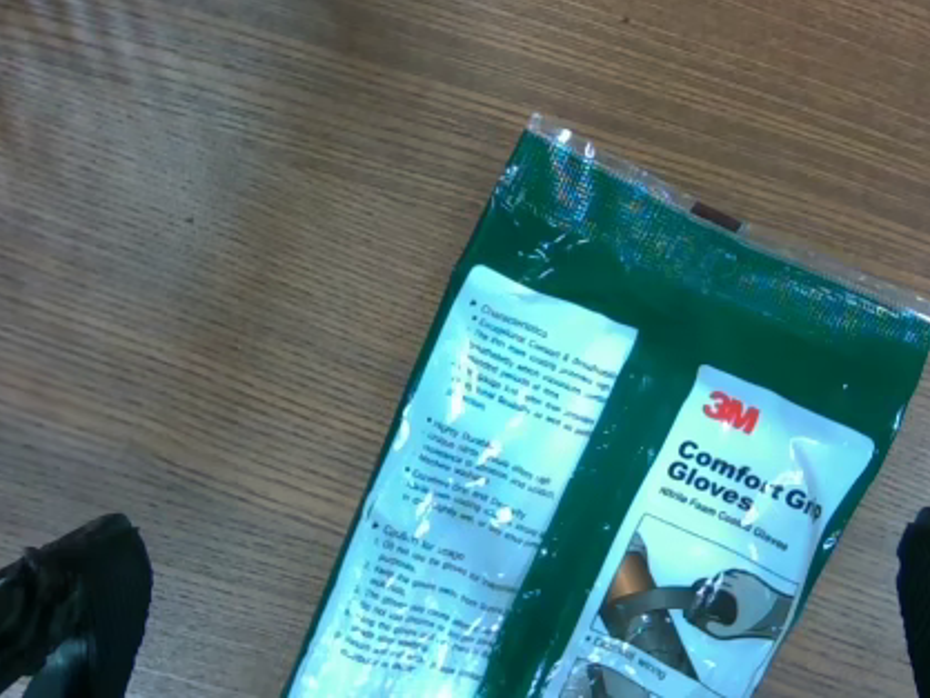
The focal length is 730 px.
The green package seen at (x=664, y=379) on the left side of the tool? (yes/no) No
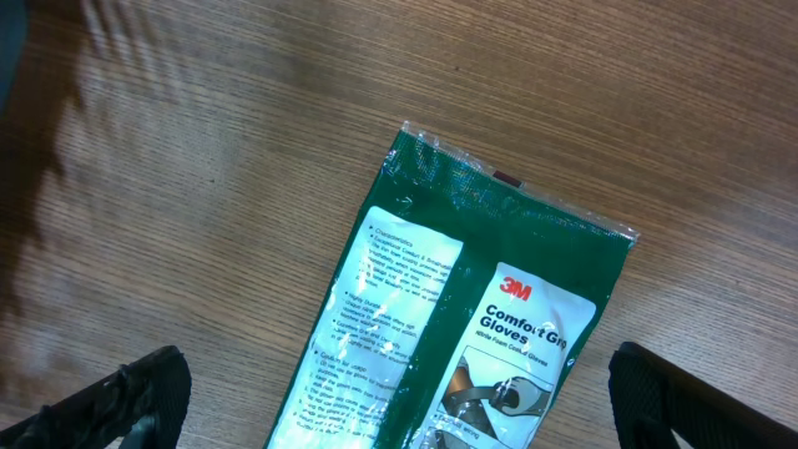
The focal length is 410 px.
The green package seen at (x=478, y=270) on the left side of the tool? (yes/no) No
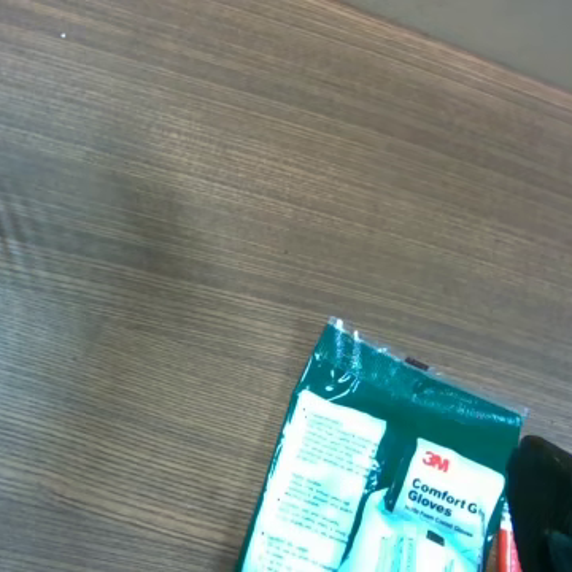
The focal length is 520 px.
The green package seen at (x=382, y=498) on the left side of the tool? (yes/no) No
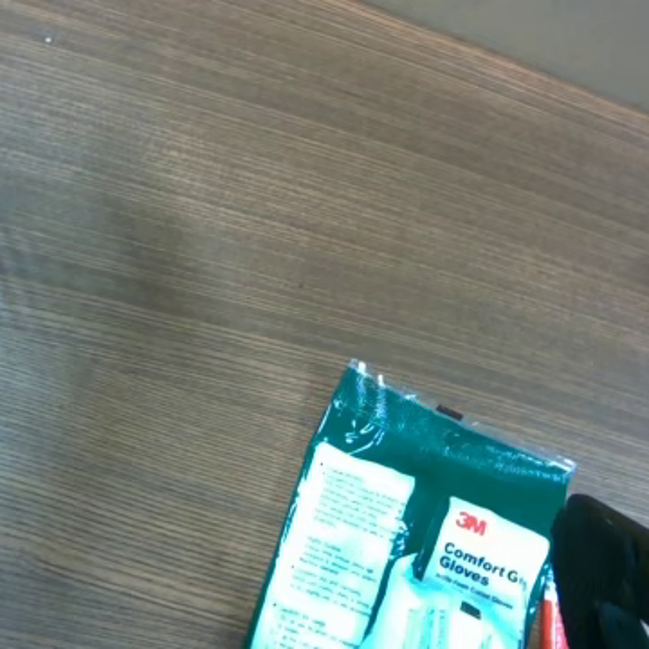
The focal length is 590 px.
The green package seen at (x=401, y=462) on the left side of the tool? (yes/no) No
